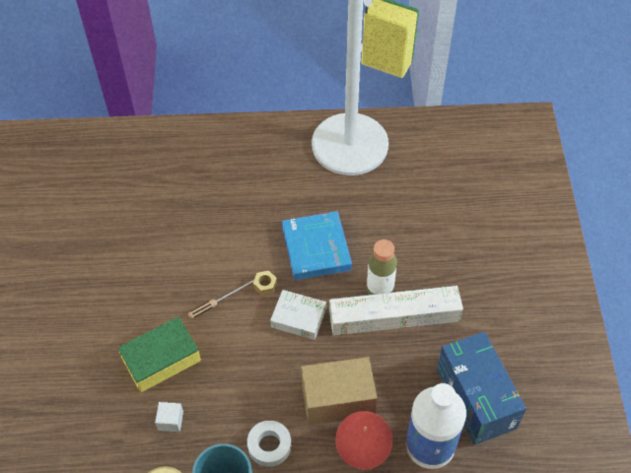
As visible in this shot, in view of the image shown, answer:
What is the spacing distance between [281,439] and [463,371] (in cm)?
27.3

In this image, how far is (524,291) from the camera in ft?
4.834

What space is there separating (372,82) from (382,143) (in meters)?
1.325

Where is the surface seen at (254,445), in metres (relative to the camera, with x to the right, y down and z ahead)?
(-0.085, 0.293, 1.316)

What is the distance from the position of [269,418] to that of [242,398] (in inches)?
2.03

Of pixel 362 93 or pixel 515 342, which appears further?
pixel 362 93

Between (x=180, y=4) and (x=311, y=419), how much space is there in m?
2.090

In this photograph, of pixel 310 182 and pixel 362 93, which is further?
pixel 362 93

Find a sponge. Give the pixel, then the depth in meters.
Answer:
(159, 354), 1.373 meters

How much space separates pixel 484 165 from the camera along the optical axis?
63.44 inches

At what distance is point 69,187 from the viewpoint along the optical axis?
159.0 centimetres

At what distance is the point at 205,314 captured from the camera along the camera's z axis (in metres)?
1.453

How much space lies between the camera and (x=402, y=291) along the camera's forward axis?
1475mm

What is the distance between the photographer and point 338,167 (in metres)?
1.593

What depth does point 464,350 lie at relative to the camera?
1.334 m

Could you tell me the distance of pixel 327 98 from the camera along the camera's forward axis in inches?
113.04

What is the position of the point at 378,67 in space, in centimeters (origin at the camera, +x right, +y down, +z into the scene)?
(8.8, -23.7, 131.7)

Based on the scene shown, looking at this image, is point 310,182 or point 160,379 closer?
point 160,379
